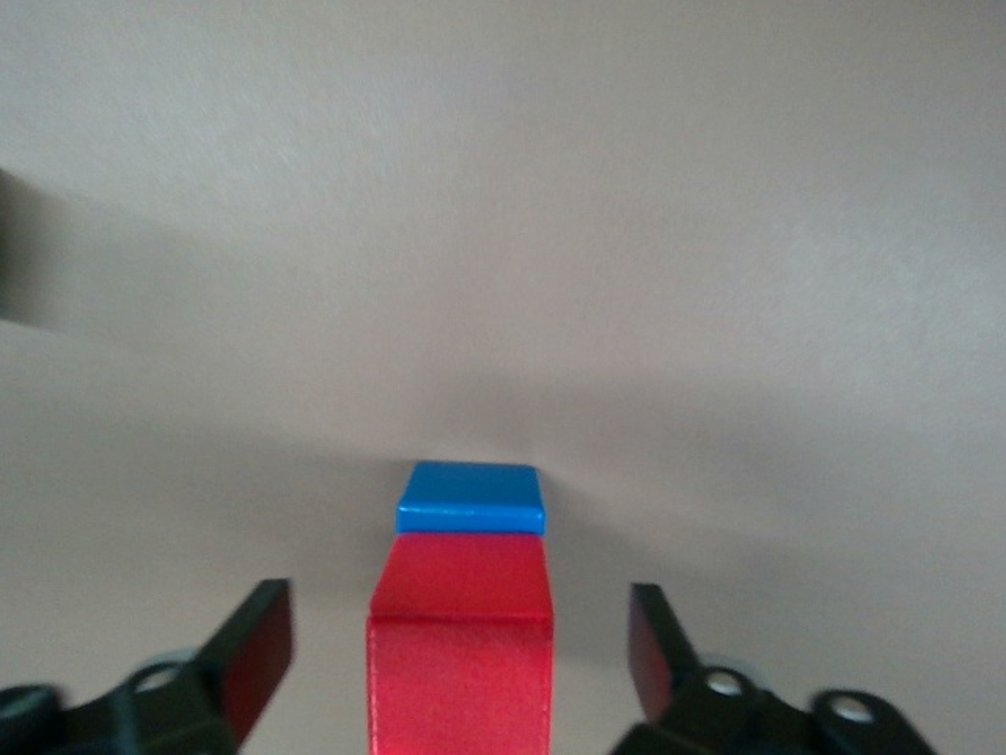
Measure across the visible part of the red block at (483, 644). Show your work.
Physical size ~ 4.5 cm
Opposite edges: (368, 644), (552, 644)
Size in pixels = 552 - 368 = 184 px
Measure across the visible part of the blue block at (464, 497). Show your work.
Physical size ~ 4.7 cm
Opposite edges: (401, 497), (541, 499)
Size in pixels = sqrt((541 - 401)**2 + (499 - 497)**2) = 140 px
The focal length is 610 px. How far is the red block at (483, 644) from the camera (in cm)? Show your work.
Distance = focal length * physical size / size in pixels = 610 * 4.5 / 184 = 14.9 cm
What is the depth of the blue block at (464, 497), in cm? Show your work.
Distance = focal length * physical size / size in pixels = 610 * 4.7 / 140 = 20.5 cm
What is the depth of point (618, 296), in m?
0.234
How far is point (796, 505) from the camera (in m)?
0.251
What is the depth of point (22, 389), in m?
0.235
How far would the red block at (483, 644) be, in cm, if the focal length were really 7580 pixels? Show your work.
Distance = focal length * physical size / size in pixels = 7580 * 4.5 / 184 = 185.4 cm
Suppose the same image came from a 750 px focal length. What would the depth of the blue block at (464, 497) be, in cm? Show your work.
Distance = focal length * physical size / size in pixels = 750 * 4.7 / 140 = 25.2 cm
